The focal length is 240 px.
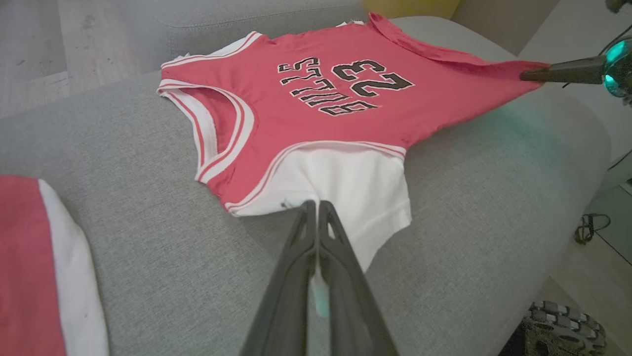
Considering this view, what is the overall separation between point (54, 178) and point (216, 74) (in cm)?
19.9

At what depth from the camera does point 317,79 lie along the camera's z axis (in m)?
0.313

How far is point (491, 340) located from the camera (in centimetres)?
19.9

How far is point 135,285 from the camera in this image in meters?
0.168

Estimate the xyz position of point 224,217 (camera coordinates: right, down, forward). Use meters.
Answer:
(-0.077, 0.025, 0.202)

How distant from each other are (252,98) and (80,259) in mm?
215

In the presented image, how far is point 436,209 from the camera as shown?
0.792 feet

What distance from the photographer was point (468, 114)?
26.5 cm

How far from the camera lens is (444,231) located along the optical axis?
0.231 m

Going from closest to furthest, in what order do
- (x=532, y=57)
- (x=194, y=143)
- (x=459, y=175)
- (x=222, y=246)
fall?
1. (x=222, y=246)
2. (x=194, y=143)
3. (x=459, y=175)
4. (x=532, y=57)

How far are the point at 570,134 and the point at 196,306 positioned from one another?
564mm

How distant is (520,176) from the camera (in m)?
0.294

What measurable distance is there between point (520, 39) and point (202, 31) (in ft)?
2.956

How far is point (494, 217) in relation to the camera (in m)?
0.254

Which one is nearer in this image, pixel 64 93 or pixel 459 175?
pixel 459 175

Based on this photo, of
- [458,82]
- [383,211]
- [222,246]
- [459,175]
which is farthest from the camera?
[458,82]

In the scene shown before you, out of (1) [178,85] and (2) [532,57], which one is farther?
(2) [532,57]

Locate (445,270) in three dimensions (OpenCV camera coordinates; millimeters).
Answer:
(116, 74, 214)

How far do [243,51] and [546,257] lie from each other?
0.460 meters

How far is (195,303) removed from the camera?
0.551 ft

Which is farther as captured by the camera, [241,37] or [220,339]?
[241,37]

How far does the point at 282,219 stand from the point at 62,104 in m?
0.302

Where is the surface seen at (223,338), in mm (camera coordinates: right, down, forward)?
(-63, 102, 161)
